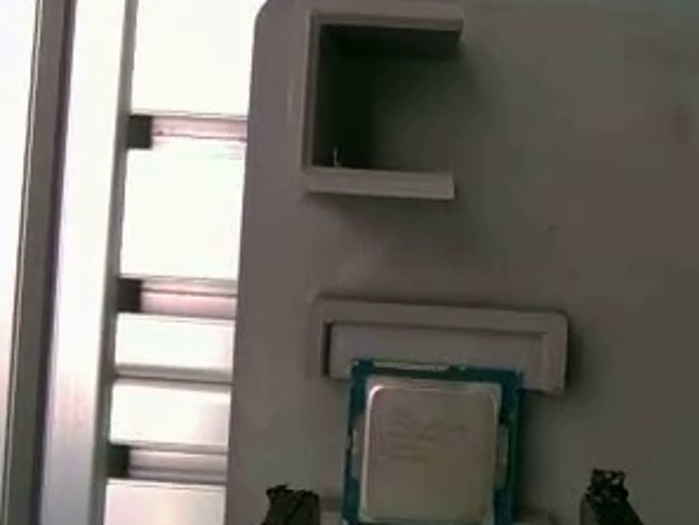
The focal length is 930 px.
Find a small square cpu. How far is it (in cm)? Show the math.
Position in the image: (431, 434)
Opposite edges: (346, 442), (517, 453)
Apparent size = √((517 − 346)² + (453 − 442)²) = 171 px
Real size ≈ 3.8 cm
Depth = focal length × real size ÷ apparent size = 930 × 3.8 ÷ 171 = 20.7 cm
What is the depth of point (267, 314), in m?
0.219
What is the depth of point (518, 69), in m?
0.220
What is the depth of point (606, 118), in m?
0.219
